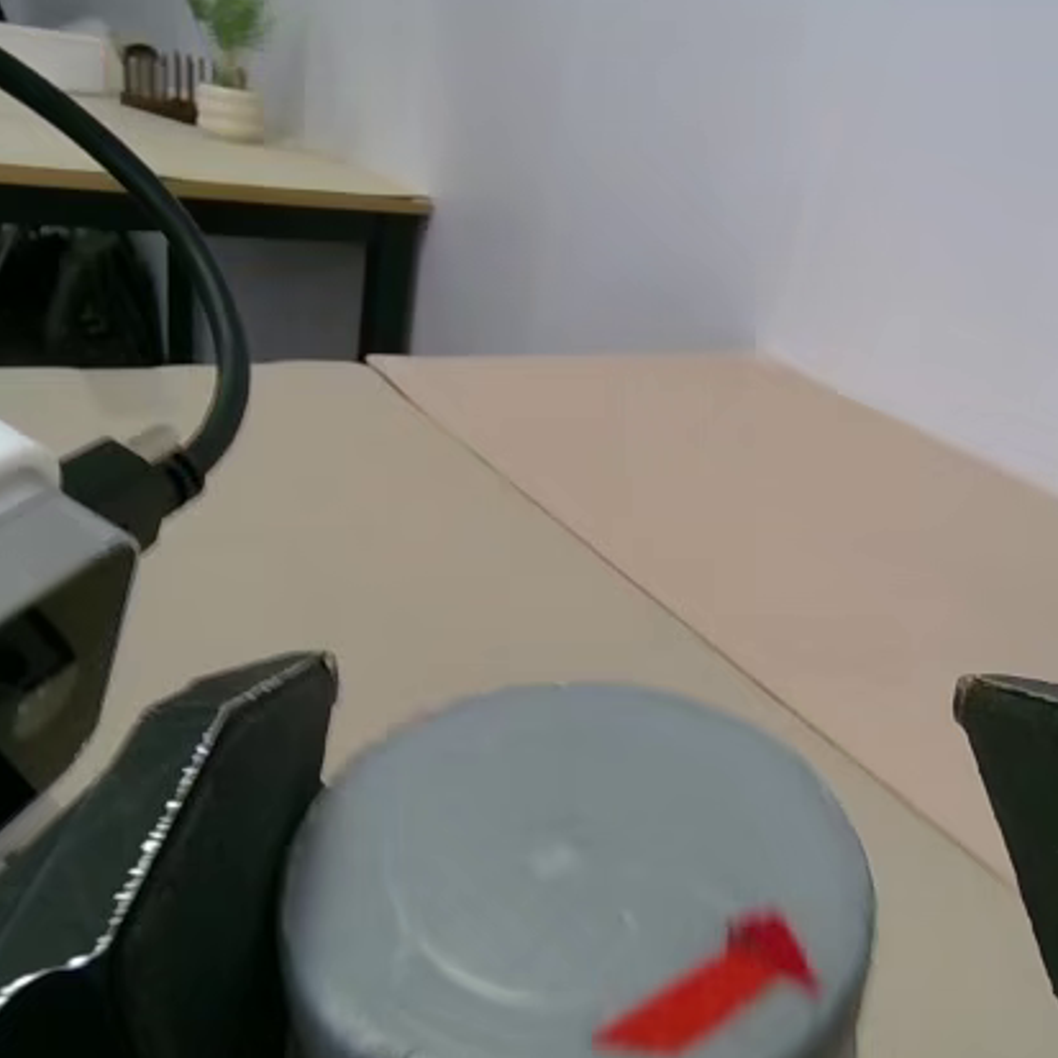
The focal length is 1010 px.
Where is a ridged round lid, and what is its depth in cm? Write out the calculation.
Position in the image: (569, 918)
Opposite edges: (283, 896), (870, 967)
Size in pixels = √((870 - 283)² + (967 - 896)²) = 591 px
Actual size ≈ 4.4 cm
Distance from the camera = focal length × actual size / size in pixels = 1010 × 4.4 / 591 = 7.5 cm
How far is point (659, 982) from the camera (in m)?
0.07
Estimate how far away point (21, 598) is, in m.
0.10
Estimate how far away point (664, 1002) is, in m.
0.07
